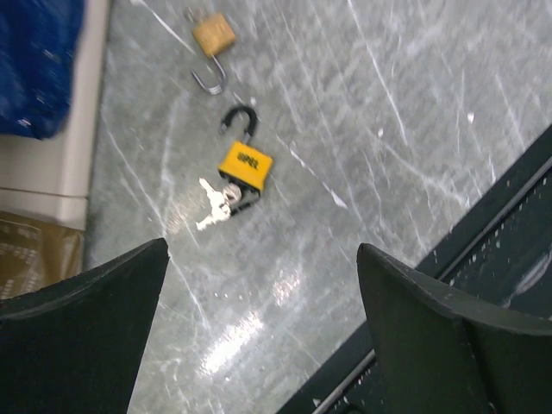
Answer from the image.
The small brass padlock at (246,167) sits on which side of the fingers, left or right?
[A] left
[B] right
A
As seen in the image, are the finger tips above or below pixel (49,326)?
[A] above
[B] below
A
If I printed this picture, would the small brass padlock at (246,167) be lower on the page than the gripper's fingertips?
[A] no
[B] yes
A
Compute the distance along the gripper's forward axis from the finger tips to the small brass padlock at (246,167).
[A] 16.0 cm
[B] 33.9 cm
A
